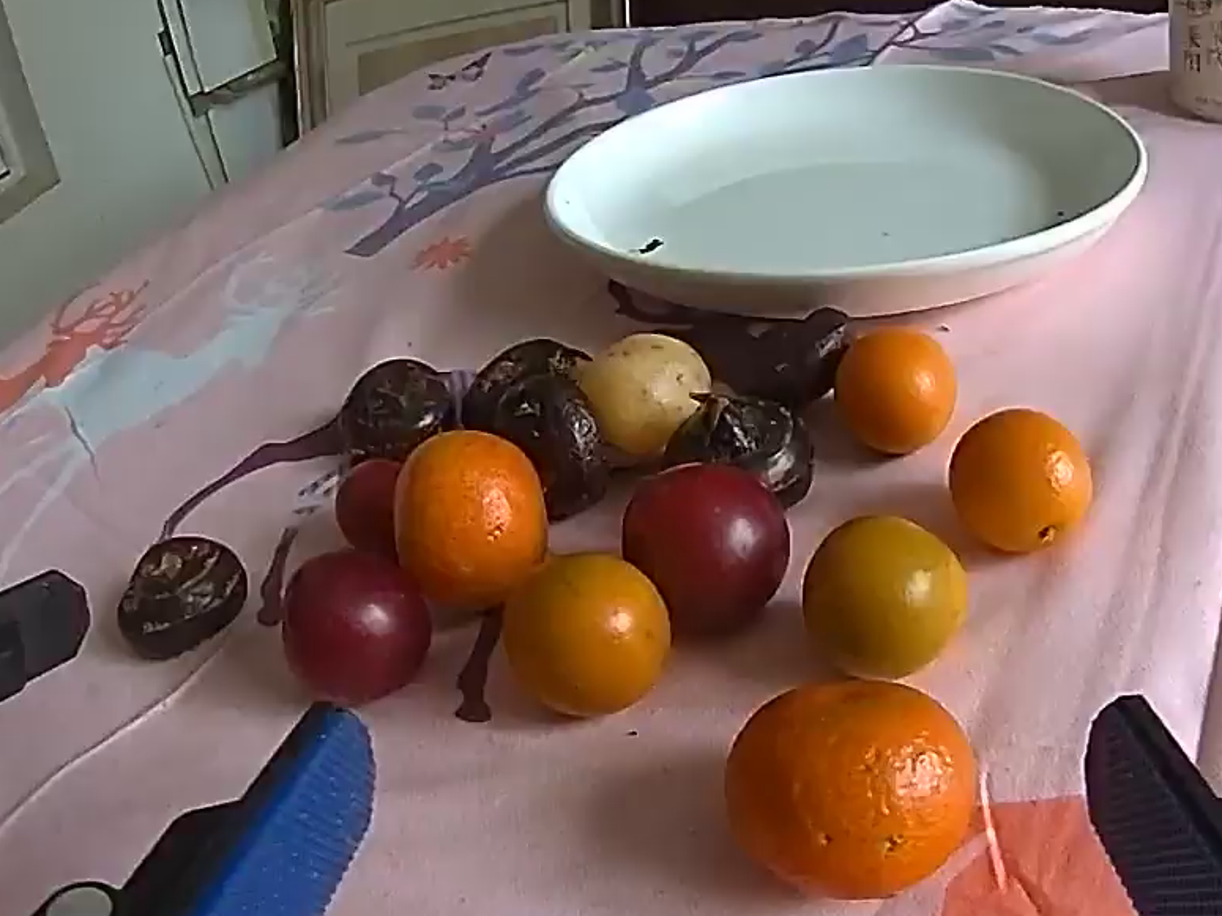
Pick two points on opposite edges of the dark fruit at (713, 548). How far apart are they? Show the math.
True span ≈ 4.1 cm
Edges: (660, 473), (759, 613)
Span in pixels = √((759 - 660)² + (613 - 473)²) = 171 px
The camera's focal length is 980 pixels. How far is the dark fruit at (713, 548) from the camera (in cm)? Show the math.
Depth = focal length · true span / span in pixels = 980 · 4.1 / 171 = 23.5 cm
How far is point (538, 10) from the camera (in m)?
1.335
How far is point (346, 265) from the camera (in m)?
0.466
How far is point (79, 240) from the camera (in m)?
1.204
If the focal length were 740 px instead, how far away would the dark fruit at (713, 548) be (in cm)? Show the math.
Depth = focal length · true span / span in pixels = 740 · 4.1 / 171 = 17.7 cm
